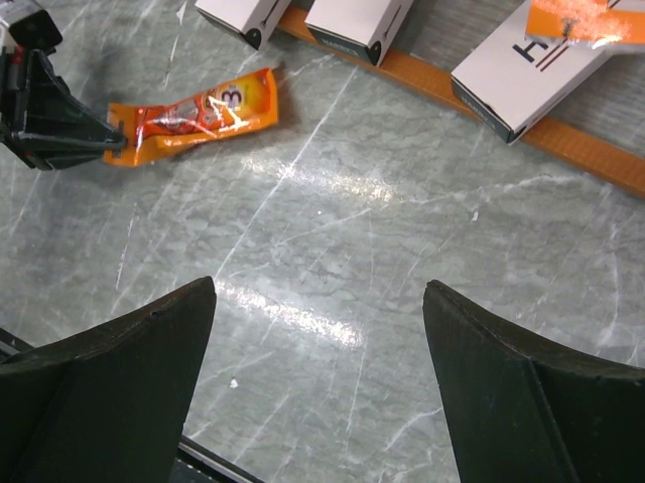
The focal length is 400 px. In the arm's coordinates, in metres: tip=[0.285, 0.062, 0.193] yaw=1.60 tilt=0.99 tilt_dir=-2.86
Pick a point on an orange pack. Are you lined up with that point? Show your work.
Orange pack: at (240, 106)
Spot straight below the gripper: (409, 276)
Offset right in the picture ≈ -0.145 m
Offset up in the picture ≈ 0.152 m
Picture right, in the arm's axes = (cos(yaw), sin(yaw)) = (cos(1.60), sin(1.60)) = (-0.029, 1.000)
Picture up, in the arm's axes = (-sin(yaw), cos(yaw)) = (-1.000, -0.029)
Move = offset right * picture right + offset up * picture up = -0.145 * (-0.029, 1.000) + 0.152 * (-1.000, -0.029) = (-0.148, -0.149) m
Goal = tip + move = (0.285, 0.062) + (-0.148, -0.149) = (0.137, -0.087) m
Length of the move = sqrt((-0.148)^2 + (-0.149)^2) = 0.210 m
Lined up (within 0.02 m)? 0.210 >= 0.02, so no
